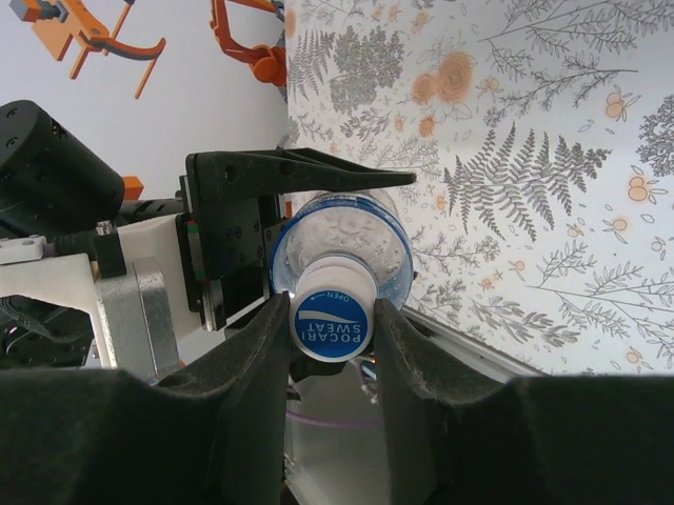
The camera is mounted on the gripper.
- the surface at (515, 162)–the cap located at (332, 329) distance: 28.5 cm
- front-most of the surface at (401, 482), the cap located at (332, 329): The surface at (401, 482)
- camera depth of the surface at (515, 162): 35.4 cm
